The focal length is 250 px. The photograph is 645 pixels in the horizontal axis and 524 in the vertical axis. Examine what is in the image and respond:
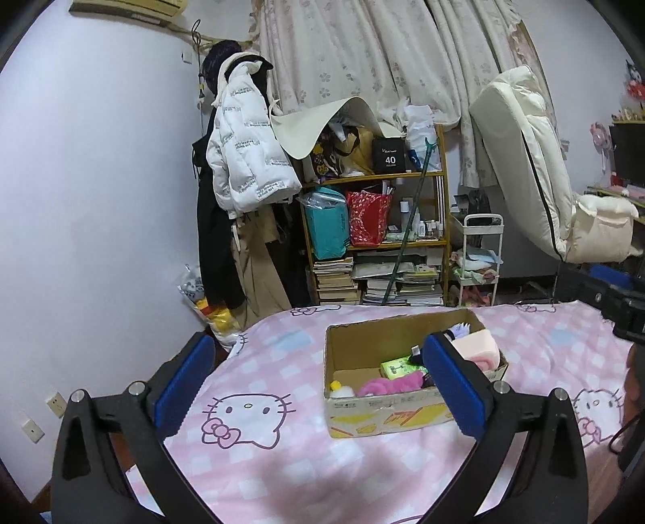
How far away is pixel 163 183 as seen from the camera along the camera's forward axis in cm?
100.4

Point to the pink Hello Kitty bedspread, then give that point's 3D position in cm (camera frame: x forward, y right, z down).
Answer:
(258, 456), at (27.1, -8.7, 27.9)

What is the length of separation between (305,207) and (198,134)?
2.682ft

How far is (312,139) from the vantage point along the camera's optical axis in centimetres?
87.6

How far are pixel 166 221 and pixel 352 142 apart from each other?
95.4 centimetres

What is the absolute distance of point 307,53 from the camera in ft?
3.454

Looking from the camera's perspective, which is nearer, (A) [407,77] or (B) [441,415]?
(B) [441,415]

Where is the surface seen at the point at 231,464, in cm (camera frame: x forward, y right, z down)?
(25.4, -12.6, 29.2)

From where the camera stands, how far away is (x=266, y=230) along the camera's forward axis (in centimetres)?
117.9

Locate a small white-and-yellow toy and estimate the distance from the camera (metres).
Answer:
[341, 389], 0.309 metres

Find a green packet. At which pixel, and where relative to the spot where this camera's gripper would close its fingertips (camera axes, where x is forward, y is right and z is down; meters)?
[399,368], offset (0.233, 0.131, 0.137)

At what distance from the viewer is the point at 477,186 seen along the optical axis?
1.046 m

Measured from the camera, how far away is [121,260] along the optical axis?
80.8cm

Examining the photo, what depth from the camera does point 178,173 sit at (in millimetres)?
1084

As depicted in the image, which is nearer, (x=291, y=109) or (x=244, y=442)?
(x=244, y=442)

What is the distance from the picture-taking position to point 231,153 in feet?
2.655

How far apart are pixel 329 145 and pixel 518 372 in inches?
42.46

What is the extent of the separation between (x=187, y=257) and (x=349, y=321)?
95.3 centimetres

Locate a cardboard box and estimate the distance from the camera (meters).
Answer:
(387, 415), 0.261 meters

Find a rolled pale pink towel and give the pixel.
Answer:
(476, 347)

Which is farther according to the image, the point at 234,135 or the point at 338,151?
the point at 338,151

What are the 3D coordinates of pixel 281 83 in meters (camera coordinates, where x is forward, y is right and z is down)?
(1.111, -0.205, -0.993)

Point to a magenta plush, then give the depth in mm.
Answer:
(389, 385), 316 mm
